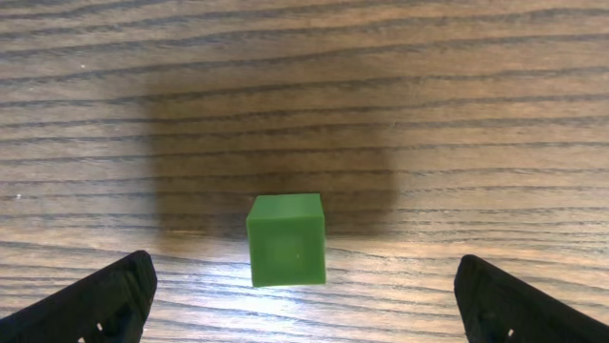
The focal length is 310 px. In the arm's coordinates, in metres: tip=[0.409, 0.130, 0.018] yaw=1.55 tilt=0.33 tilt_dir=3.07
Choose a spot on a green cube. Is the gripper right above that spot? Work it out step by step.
Green cube: at (285, 238)
Spot straight below the gripper: (303, 260)
Offset right in the image ≈ -0.006 m
Offset up in the image ≈ 0.007 m
Image right, in the arm's axes = (cos(yaw), sin(yaw)) = (cos(1.55), sin(1.55)) = (0.021, 1.000)
Image up, in the arm's axes = (-sin(yaw), cos(yaw)) = (-1.000, 0.021)
Move = offset right × image right + offset up × image up = -0.006 × (0.021, 1.000) + 0.007 × (-1.000, 0.021) = (-0.007, -0.006) m
Target = tip + move = (0.409, 0.130) + (-0.007, -0.006) = (0.402, 0.124) m
Distance to move = √((-0.007)² + (-0.006)²) = 0.009 m
Lined up (within 0.02 m)? 0.009 < 0.02, so yes
